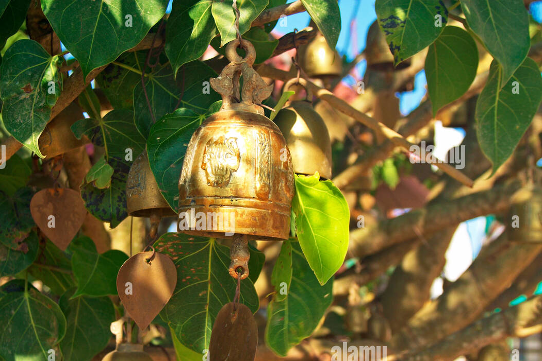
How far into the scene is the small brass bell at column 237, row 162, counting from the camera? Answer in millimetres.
586 millimetres
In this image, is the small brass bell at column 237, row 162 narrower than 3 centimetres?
no
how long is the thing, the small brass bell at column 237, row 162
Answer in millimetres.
136 millimetres
